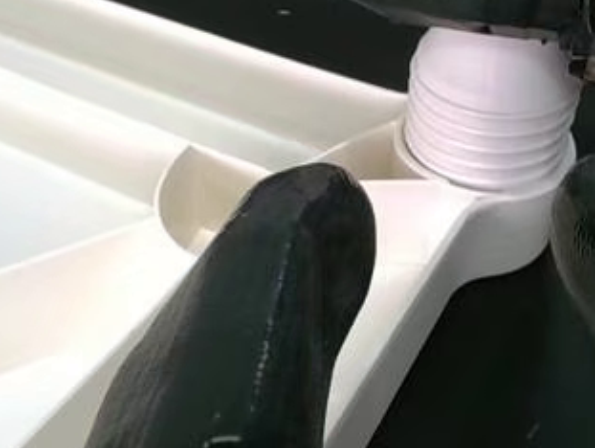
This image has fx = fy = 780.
> Is there a corner socket in this image? Return a boolean.
true
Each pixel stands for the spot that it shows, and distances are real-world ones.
> Based on this photo, what's the distance between the point at <410, 372> and the point at <525, 67>? Roughly is fine.
9 cm
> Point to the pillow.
no pillow visible
